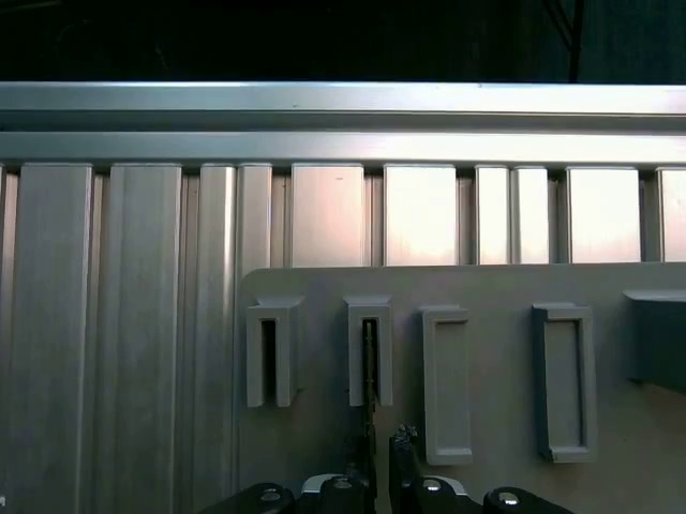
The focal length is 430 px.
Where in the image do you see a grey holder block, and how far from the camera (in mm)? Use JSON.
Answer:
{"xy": [370, 322], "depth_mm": 158}

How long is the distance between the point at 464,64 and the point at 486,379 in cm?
100.6

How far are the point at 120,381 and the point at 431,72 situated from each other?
1.012 m

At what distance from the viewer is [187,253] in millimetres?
182

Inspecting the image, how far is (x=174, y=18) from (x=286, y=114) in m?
1.041

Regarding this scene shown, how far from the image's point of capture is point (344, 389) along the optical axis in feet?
0.565

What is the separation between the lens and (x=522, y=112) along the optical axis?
0.184m

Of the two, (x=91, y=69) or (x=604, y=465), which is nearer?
(x=604, y=465)

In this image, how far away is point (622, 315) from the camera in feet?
0.571

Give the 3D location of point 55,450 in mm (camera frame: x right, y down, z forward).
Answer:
(-121, 79, 177)

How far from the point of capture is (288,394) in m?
0.152

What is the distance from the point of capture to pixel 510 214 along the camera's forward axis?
0.183 metres

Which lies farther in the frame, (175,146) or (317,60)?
(317,60)

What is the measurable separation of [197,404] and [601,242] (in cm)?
18.6

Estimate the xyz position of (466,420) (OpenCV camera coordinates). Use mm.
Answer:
(49, 61, 164)

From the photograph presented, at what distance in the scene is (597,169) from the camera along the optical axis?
0.602 feet

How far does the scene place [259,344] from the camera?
15.2 centimetres

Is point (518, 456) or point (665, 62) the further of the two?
point (665, 62)
